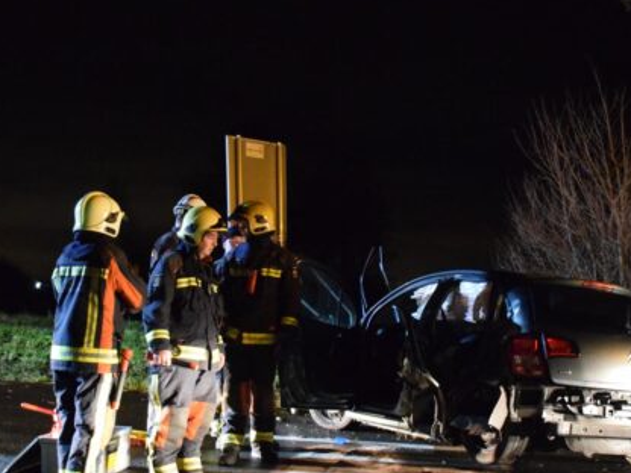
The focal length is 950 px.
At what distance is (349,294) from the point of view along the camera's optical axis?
8487 mm

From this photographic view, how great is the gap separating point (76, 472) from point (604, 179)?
9.23m

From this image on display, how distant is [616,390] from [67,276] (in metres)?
3.86

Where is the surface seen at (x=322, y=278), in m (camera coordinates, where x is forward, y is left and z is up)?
(8.49, -0.06, -0.38)

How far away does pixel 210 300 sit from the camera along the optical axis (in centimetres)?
668

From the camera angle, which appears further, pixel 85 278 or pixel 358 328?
pixel 358 328

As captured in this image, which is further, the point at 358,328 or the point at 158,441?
the point at 358,328

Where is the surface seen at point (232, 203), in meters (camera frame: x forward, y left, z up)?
(9.28, 0.80, 0.31)

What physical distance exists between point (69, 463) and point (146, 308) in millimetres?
1174

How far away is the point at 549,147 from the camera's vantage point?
43.2ft

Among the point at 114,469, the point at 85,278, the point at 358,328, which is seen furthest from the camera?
the point at 358,328

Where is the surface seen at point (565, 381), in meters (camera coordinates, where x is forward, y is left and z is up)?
(6.60, -1.76, -1.02)

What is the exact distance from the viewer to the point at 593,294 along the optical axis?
7.17 metres

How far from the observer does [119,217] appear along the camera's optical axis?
605 cm

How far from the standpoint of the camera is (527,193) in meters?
13.8

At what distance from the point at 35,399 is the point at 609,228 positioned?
7677 mm

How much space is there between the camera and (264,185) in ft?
32.4

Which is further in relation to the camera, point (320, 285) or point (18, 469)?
point (320, 285)

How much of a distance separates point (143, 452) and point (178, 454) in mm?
1171

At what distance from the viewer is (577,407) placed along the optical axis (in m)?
6.64

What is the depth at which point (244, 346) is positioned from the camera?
291 inches

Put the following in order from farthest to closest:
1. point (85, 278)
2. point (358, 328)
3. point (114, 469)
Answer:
1. point (358, 328)
2. point (114, 469)
3. point (85, 278)

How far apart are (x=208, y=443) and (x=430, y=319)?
2.24 meters
